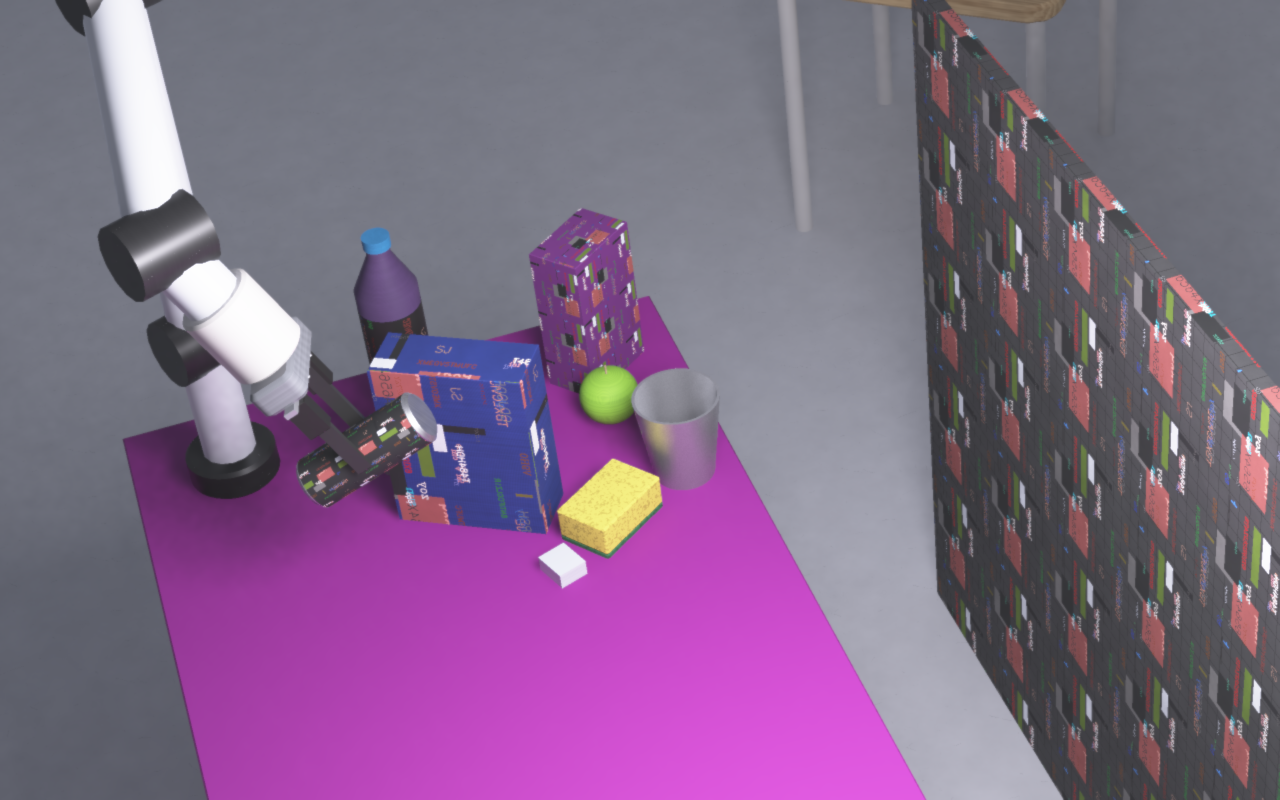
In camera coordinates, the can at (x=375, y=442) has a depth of 2.32 metres.
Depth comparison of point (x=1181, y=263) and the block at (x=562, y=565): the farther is point (x=1181, y=263).
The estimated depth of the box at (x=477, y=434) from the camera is 2.47 metres.
